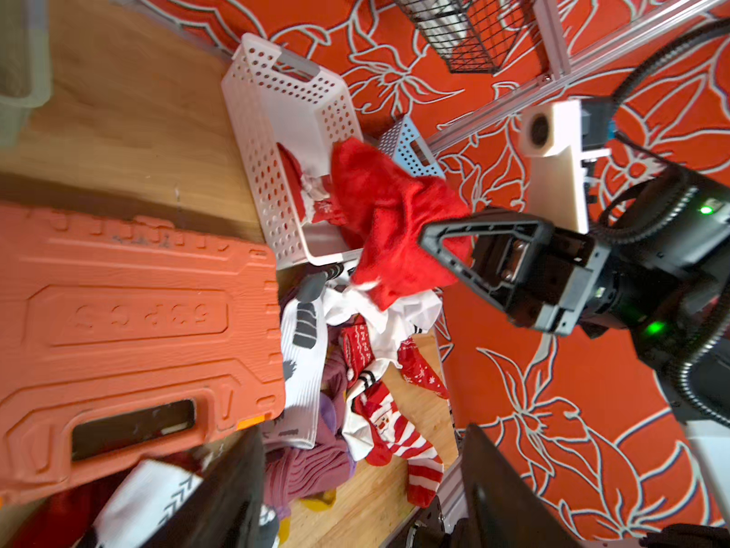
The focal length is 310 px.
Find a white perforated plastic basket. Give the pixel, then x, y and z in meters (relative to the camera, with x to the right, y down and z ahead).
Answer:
(250, 118), at (-0.151, -0.193, 0.398)

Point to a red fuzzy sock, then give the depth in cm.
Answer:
[388,213], 21.2 cm

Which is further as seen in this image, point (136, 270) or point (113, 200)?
point (113, 200)

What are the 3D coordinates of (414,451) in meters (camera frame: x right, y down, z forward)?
(0.084, 0.279, 0.526)

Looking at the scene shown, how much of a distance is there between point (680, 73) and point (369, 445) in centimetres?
81.6

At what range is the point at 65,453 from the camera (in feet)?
0.683

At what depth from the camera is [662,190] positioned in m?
0.211

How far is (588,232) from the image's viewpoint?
0.719 feet

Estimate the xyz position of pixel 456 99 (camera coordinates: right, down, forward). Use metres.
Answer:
(0.210, -0.380, 0.705)

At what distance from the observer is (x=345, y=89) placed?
54.0 cm

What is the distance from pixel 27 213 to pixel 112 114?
0.160 meters

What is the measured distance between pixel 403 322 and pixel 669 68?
2.167ft

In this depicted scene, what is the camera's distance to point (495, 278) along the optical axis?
22.7cm

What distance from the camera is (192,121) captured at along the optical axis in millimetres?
388

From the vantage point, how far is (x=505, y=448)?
2.450ft

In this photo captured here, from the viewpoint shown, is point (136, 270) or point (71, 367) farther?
point (136, 270)

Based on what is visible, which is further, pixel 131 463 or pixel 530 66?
pixel 530 66

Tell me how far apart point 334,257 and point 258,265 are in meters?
0.104

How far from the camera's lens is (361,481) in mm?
480
